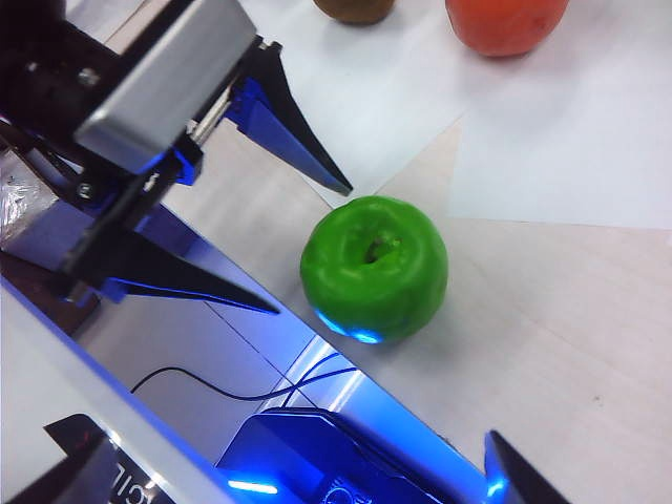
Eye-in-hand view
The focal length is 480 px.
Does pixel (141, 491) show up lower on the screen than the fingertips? Yes.
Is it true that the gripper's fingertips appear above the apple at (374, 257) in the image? No.
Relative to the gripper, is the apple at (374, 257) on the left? No.
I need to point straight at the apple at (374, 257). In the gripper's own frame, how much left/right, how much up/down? Right by 2.3 cm, down by 5.0 cm.
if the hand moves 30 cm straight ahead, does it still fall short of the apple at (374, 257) No.
